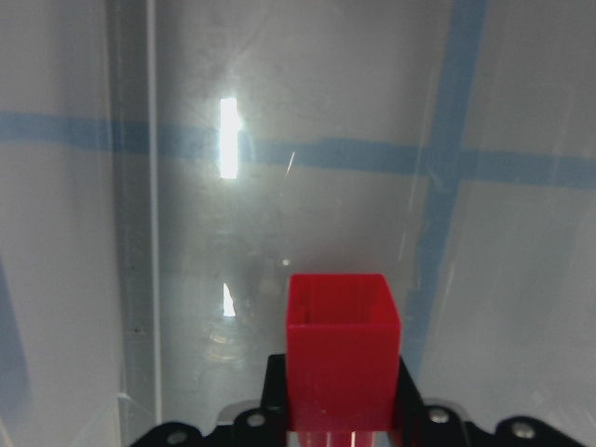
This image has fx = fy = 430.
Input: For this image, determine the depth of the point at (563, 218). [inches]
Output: 5.6 inches
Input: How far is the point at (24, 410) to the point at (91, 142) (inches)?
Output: 4.5 inches
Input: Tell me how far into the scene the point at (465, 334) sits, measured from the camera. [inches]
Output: 6.2 inches
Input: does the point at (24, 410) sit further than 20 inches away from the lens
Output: no
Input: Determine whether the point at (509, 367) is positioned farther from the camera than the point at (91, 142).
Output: yes
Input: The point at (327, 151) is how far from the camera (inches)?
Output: 5.4 inches
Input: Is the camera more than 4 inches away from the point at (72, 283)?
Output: yes
